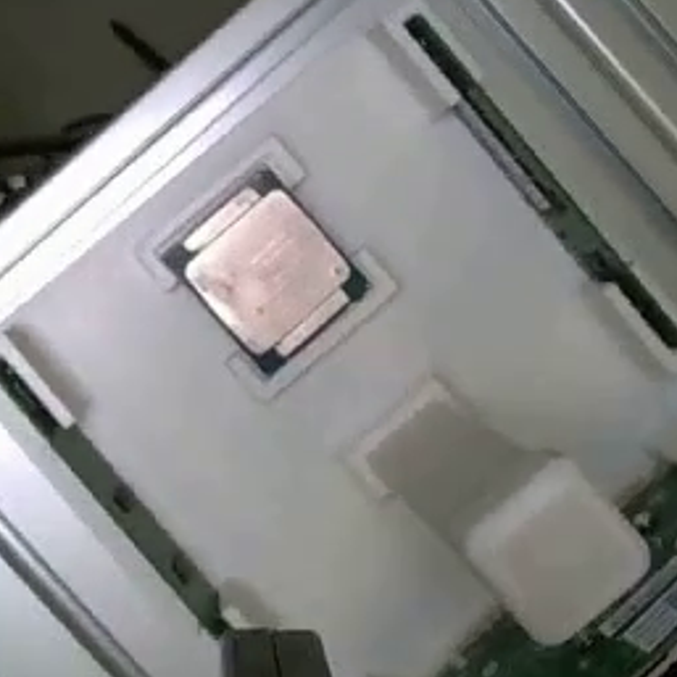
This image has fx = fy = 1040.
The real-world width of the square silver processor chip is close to 4.3 cm.
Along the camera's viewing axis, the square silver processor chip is 32.9 cm out.
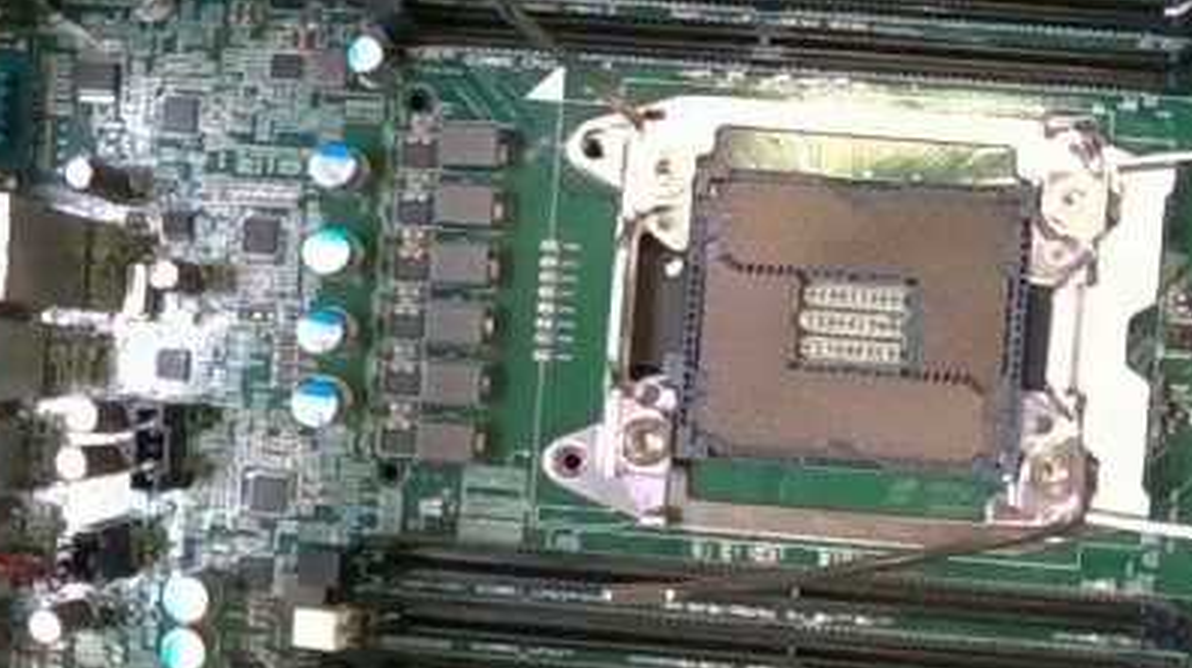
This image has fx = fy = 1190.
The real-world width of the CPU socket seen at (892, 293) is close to 8.6 cm.
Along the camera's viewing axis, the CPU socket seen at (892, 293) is 20.8 cm out.
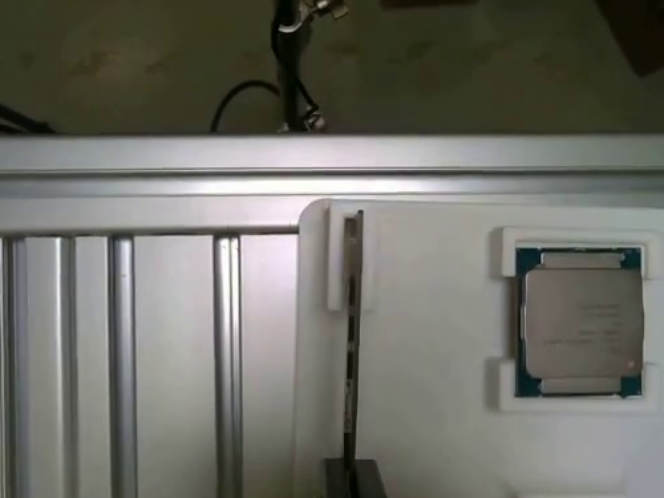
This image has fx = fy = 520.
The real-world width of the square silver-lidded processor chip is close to 4.2 cm.
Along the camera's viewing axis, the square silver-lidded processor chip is 17.9 cm out.
